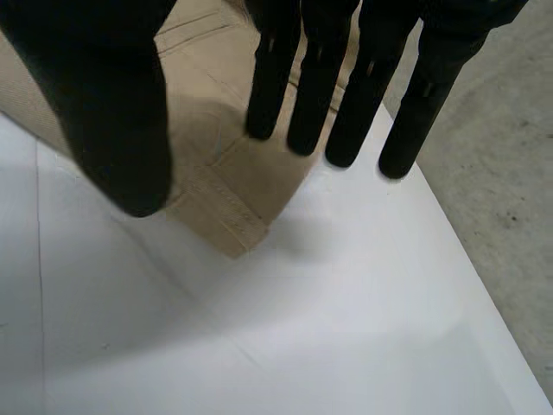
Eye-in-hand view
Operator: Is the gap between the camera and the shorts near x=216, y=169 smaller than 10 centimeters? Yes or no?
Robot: No.
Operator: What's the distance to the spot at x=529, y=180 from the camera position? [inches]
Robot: Roughly 18.3 inches.
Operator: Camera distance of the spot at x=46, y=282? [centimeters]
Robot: 10.0 centimeters or so.
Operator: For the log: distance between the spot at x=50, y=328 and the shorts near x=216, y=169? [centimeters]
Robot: 10.5 centimeters
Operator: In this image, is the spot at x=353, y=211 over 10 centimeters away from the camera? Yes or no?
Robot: Yes.
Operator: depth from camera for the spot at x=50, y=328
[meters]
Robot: About 0.095 meters from the camera.
